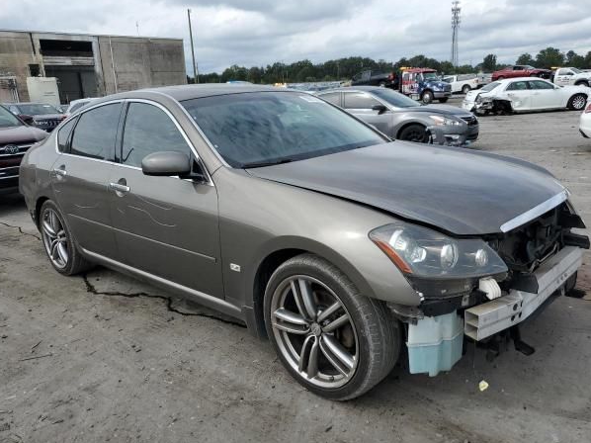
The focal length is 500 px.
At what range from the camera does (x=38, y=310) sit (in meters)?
4.08

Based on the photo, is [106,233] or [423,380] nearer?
[423,380]

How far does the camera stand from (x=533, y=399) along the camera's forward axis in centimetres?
258

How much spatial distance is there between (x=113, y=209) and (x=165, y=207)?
27.4 inches

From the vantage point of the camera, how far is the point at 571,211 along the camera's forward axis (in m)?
3.05

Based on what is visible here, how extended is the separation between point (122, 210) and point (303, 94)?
177 cm

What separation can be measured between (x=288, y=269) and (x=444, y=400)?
1076 mm

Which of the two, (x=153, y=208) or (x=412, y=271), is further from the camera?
(x=153, y=208)

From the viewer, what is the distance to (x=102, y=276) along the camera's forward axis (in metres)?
4.73

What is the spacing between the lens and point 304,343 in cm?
270

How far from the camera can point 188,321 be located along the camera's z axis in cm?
370

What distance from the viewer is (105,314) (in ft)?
12.8

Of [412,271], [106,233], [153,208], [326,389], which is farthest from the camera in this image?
[106,233]

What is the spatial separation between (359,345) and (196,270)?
4.03 feet

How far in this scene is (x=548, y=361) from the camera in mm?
2901

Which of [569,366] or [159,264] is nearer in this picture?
[569,366]

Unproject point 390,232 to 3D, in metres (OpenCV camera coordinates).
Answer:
(0.44, 0.05, 2.29)

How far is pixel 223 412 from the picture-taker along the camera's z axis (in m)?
2.64

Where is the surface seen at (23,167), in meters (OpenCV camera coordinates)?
(-2.75, -0.54, 5.02)

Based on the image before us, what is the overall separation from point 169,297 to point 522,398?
2.73 metres

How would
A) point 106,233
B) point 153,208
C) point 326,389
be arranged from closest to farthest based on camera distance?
point 326,389 < point 153,208 < point 106,233

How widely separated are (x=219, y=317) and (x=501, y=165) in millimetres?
2234

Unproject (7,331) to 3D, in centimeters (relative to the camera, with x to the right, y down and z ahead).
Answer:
(-217, 83, 373)
